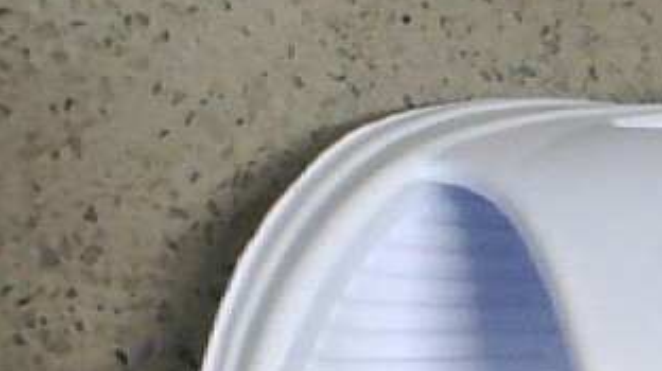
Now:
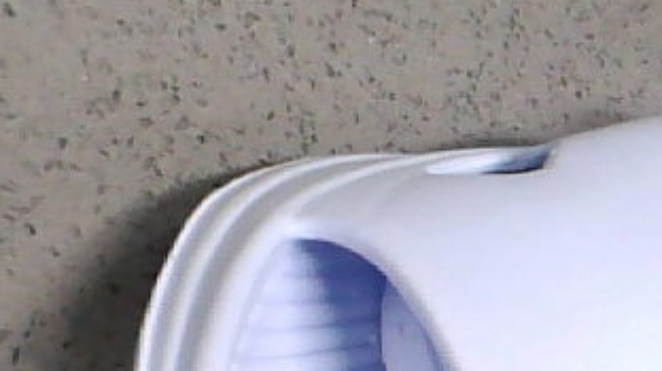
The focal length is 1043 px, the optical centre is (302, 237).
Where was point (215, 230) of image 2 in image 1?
moved
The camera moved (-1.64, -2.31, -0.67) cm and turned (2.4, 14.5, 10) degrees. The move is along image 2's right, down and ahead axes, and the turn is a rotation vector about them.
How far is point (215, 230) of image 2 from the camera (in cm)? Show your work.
Same point in image 1: it moved, so can't triangulate
Depth ≈ 15.3 cm
